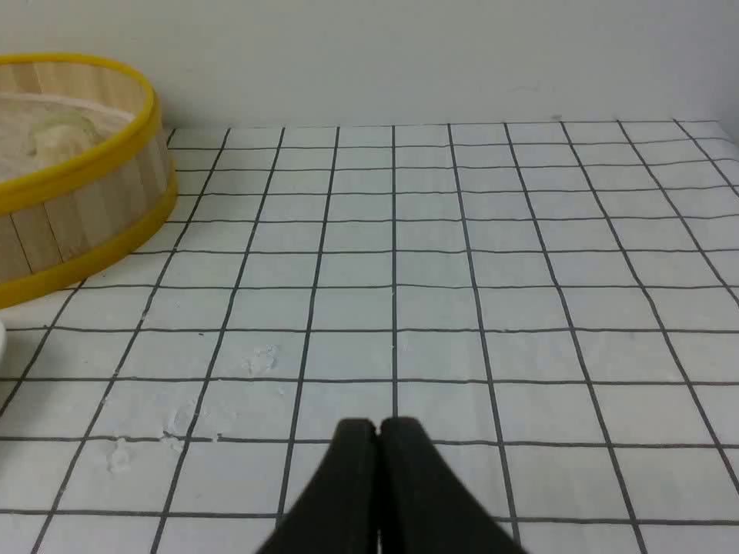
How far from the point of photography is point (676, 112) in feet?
1.994

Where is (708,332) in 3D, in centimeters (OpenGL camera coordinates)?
(17.9, -3.0, -37.4)

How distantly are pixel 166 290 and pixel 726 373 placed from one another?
30.6 cm

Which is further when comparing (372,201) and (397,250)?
(372,201)

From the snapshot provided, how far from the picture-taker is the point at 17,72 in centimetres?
57.4

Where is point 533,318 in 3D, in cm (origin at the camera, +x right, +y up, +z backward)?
(9.0, -2.3, -38.7)

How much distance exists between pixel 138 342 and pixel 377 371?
133mm

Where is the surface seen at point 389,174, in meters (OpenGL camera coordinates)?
(0.016, 0.079, -0.537)

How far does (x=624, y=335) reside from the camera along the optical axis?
1.223 feet

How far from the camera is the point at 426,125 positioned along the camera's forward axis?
612 millimetres

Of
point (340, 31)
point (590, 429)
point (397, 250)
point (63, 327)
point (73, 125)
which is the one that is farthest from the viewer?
point (340, 31)

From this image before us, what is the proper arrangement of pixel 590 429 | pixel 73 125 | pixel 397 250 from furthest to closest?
1. pixel 73 125
2. pixel 397 250
3. pixel 590 429

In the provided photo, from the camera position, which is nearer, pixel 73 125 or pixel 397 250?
pixel 397 250

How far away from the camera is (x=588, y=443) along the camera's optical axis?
1.024 feet

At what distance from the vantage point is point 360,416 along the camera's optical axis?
32.7 cm

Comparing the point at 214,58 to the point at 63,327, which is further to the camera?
the point at 214,58

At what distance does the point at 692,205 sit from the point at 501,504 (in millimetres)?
298

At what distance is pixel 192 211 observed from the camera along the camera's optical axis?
0.497m

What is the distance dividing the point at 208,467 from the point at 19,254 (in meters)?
0.184

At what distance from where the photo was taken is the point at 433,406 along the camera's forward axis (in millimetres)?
332

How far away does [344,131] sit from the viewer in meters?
0.607

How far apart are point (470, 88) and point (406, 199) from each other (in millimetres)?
151

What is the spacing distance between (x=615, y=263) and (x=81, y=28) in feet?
1.478
